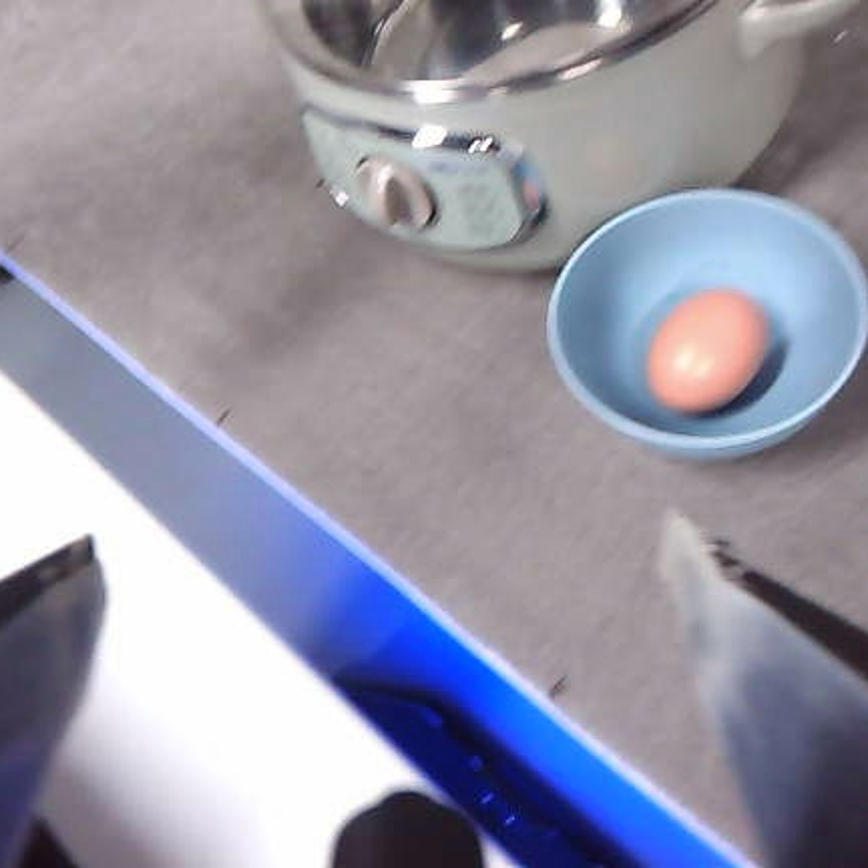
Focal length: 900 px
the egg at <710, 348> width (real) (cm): 4
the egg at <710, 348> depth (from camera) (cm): 37
